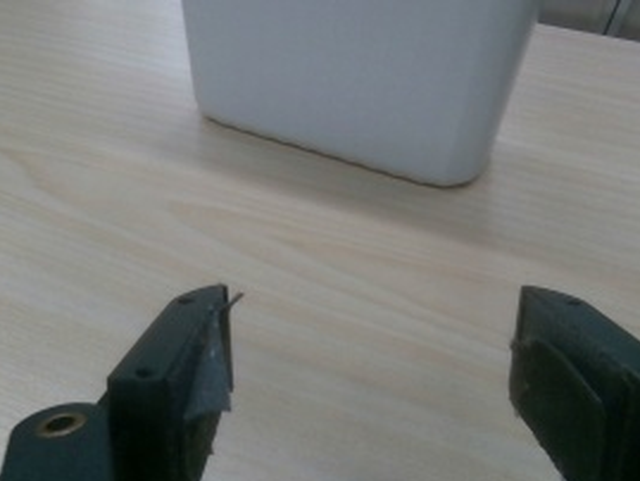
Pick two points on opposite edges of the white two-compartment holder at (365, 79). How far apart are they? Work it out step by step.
Real span ≈ 14.1 cm
Edges: (196, 92), (510, 92)
Span in pixels = 510 - 196 = 314 px
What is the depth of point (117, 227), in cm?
19.7
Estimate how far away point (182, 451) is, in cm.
6.9
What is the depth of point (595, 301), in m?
0.174
